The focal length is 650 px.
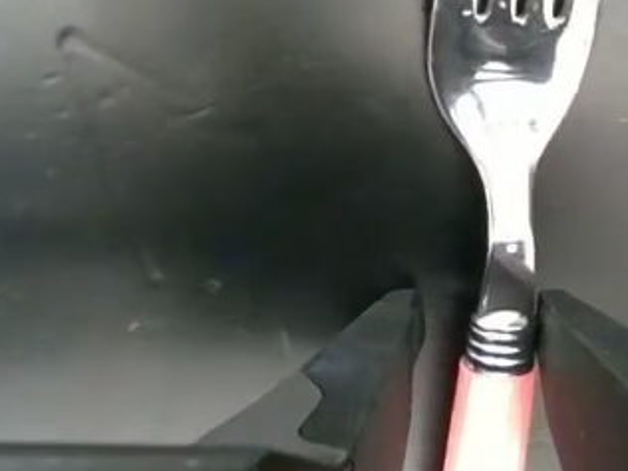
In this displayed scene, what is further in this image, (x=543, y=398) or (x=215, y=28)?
(x=543, y=398)

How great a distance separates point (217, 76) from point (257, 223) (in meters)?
0.020

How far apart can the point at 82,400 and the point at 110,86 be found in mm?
44

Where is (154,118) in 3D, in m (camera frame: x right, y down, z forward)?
(-0.019, -0.014, 0.082)

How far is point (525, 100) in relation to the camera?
0.080 metres

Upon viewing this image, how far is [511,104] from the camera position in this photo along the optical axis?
0.080 m

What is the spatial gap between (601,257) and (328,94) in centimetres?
4.7

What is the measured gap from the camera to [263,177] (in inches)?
3.38

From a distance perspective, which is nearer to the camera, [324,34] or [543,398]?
[324,34]

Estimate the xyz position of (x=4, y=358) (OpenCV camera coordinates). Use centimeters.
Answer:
(-4.0, 1.6, 9.3)

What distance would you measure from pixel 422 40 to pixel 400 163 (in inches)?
0.64

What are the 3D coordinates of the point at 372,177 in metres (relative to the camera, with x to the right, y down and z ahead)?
(0.008, -0.008, 0.086)

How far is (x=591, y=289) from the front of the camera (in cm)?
9.3

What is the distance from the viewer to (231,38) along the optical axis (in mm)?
79

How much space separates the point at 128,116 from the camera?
8.2 cm

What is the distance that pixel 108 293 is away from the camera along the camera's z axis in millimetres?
90

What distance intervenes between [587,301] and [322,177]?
4.4cm

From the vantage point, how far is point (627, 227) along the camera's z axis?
0.291 ft

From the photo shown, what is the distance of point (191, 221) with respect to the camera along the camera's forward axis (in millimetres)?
88

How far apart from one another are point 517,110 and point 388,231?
0.079ft
